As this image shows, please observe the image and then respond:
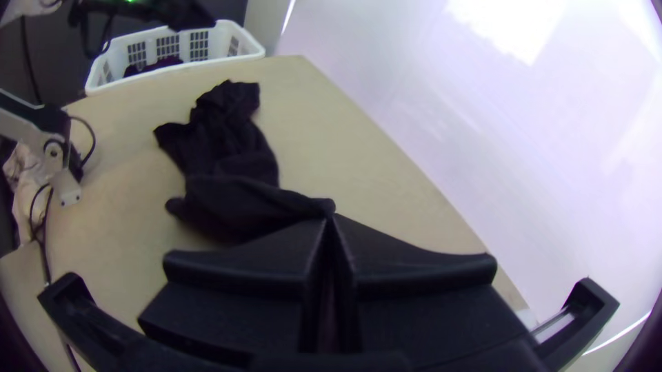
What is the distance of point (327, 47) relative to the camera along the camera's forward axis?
0.803 m

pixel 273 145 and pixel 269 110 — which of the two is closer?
pixel 273 145

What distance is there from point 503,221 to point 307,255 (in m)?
0.639

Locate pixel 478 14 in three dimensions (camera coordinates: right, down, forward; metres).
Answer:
(0.341, -0.336, 0.396)

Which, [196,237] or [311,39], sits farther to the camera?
[311,39]

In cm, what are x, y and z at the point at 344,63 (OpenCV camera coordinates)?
(4.4, -32.5, 76.4)

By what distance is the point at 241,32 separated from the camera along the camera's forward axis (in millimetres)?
730

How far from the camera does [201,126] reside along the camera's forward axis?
37.1 centimetres

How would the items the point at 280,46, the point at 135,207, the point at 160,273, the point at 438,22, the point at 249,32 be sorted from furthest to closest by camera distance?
the point at 249,32, the point at 280,46, the point at 438,22, the point at 135,207, the point at 160,273

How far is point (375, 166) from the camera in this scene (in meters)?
0.479

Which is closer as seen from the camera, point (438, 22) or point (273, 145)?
point (273, 145)

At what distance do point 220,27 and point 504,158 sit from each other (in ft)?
3.519

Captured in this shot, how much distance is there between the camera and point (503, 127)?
0.441 meters

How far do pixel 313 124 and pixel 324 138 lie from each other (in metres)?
0.045

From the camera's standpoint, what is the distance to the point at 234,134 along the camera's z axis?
0.378 m

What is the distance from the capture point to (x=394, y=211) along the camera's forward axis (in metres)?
0.416

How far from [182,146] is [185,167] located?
4.3 centimetres

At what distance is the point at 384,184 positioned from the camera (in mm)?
454

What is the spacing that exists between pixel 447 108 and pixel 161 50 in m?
1.013

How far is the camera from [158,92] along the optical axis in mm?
415

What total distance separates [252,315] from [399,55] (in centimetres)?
68.0

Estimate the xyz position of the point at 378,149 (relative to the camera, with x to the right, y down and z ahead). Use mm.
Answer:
(104, -20, 521)

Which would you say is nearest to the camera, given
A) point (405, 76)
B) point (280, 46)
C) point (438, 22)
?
point (438, 22)
